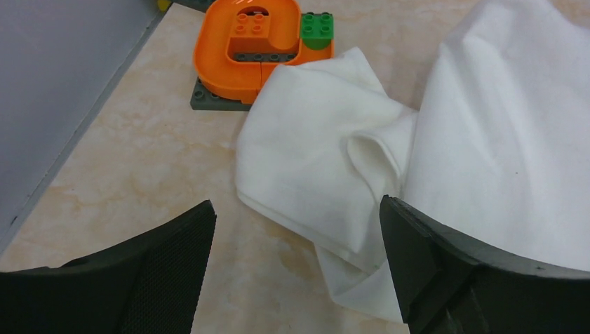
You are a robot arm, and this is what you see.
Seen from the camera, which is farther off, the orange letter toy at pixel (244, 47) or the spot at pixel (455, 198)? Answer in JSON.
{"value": "orange letter toy at pixel (244, 47)"}
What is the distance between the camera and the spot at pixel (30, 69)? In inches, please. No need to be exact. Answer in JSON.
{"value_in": 11}
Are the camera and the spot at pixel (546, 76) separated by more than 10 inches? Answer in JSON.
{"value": false}
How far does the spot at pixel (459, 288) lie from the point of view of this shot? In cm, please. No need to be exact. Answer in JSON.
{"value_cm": 8}
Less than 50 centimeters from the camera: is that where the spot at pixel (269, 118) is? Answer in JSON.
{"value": true}
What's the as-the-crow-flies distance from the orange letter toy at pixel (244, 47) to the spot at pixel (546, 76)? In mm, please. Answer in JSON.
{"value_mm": 238}
